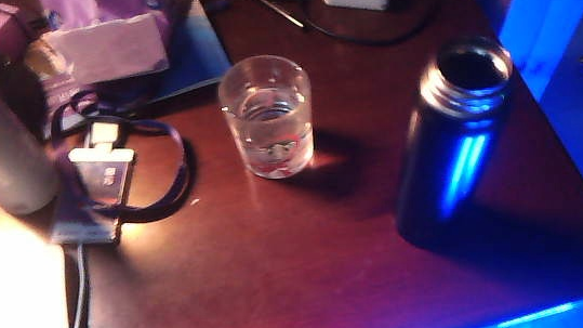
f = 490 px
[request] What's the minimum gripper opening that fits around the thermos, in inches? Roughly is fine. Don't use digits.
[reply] two inches
